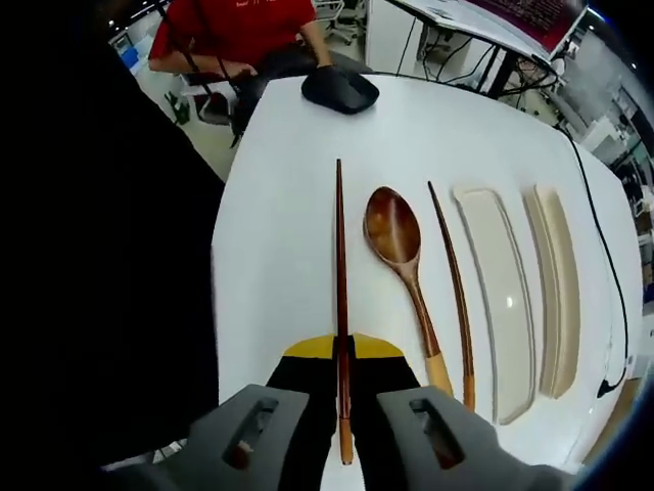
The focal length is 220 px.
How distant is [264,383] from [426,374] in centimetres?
12.3

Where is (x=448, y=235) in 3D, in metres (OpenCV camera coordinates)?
(0.091, -0.003, 0.163)

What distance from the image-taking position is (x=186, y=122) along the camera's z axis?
1332 millimetres

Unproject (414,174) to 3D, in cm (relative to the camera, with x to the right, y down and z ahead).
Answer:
(7.0, -6.0, 18.4)

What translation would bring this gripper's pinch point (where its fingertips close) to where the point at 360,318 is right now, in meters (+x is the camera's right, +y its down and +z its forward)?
(0.004, 0.001, 0.019)

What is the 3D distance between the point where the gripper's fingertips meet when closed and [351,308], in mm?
22

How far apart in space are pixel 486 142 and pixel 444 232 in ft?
0.50

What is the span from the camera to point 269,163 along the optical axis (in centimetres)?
19.4

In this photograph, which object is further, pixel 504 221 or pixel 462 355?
pixel 504 221

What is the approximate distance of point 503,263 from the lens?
6.03 inches

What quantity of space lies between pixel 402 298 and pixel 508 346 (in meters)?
0.12

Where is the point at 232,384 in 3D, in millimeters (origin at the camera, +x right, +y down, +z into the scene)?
(-85, 116, 130)

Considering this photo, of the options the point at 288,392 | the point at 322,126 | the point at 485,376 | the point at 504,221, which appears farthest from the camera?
the point at 322,126

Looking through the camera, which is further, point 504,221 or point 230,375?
point 504,221

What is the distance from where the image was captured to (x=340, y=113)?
8.46 inches

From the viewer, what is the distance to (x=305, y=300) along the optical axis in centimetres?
15.2

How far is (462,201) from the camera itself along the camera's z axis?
17.3cm

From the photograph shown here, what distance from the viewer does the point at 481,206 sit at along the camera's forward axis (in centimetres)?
17.1

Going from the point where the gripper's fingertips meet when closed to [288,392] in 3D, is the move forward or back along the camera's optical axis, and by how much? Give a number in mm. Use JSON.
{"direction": "back", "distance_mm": 66}

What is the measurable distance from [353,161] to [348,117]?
0.07 meters

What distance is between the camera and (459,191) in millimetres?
176

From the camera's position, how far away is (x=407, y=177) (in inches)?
7.21

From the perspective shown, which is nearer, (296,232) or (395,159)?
(296,232)

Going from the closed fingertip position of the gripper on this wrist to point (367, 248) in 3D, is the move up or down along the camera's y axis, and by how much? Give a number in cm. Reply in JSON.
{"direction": "up", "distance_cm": 4.9}

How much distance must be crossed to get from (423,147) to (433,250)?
10.8 centimetres

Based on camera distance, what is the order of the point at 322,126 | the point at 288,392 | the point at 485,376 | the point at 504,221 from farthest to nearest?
the point at 322,126, the point at 504,221, the point at 485,376, the point at 288,392

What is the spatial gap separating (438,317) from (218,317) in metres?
0.17
